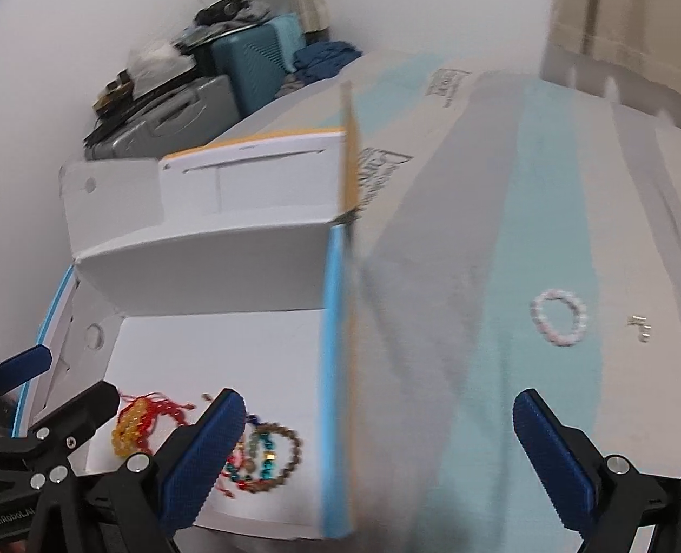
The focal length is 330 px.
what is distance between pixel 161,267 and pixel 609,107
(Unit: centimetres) 118.9
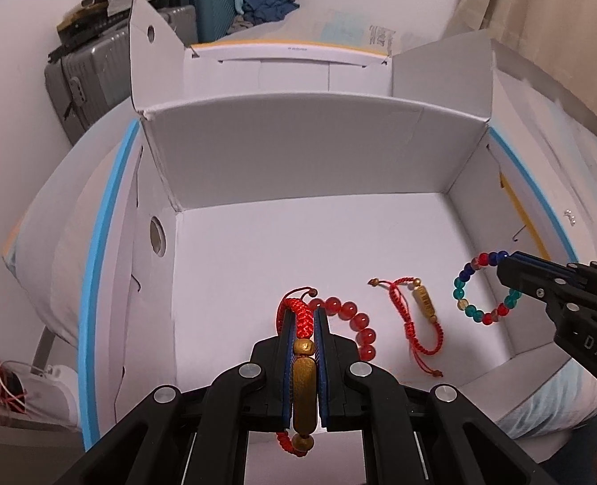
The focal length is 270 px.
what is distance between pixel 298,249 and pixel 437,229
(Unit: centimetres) 16.0
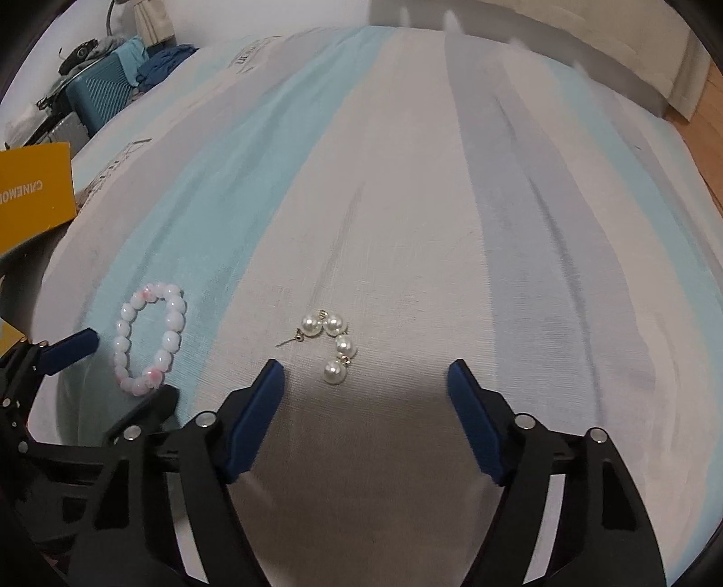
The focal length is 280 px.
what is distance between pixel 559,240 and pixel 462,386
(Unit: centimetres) 15.3
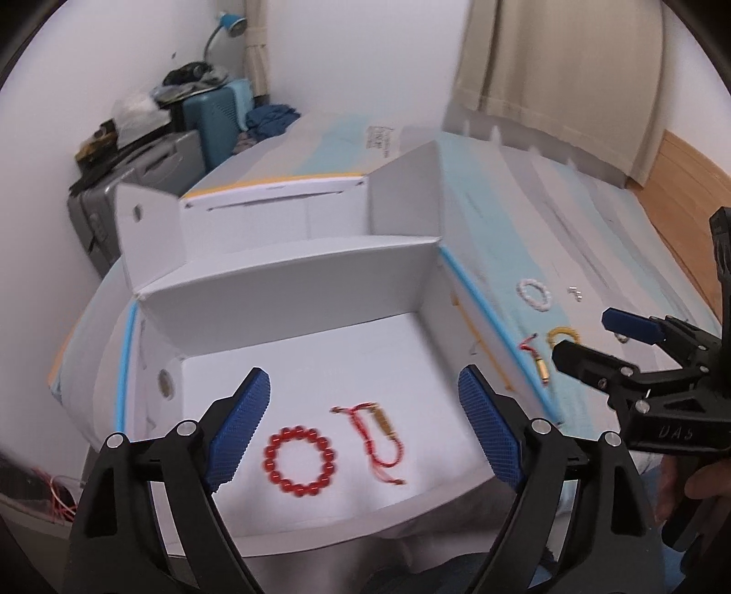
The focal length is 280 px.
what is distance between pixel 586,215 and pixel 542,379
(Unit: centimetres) 83.2
